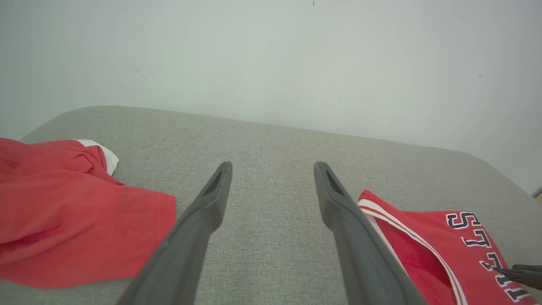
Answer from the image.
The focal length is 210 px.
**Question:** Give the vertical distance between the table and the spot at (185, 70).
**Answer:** The spot at (185, 70) is 3.3 cm above the table.

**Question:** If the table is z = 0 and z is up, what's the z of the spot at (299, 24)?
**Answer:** Relative to the table, the height of the spot at (299, 24) is 18.5 cm.

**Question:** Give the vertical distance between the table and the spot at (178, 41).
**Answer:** Measured up from the table, the spot at (178, 41) is at 10.0 cm.

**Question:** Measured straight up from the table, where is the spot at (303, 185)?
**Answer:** Relative to the table, the height of the spot at (303, 185) is 0.0 cm.

